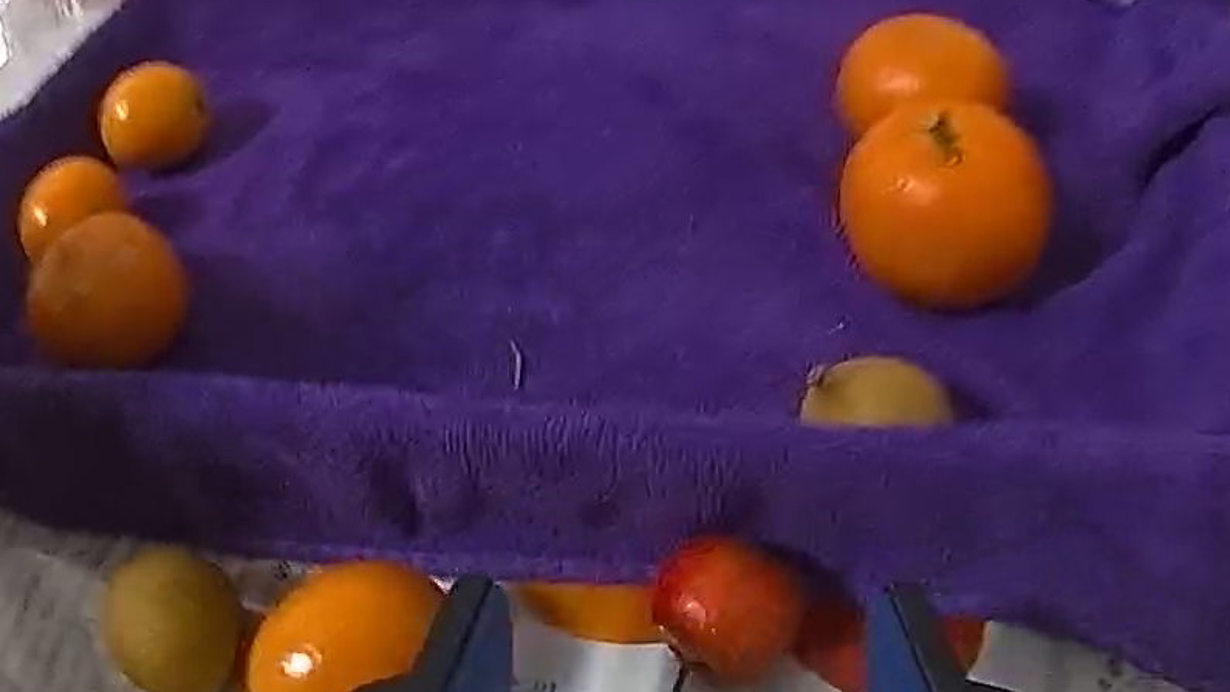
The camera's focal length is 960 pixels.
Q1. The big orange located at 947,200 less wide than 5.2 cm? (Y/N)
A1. Y.

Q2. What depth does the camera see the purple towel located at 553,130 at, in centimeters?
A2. Approximately 24.3 cm.

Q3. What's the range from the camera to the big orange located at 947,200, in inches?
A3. 6.7 in or so.

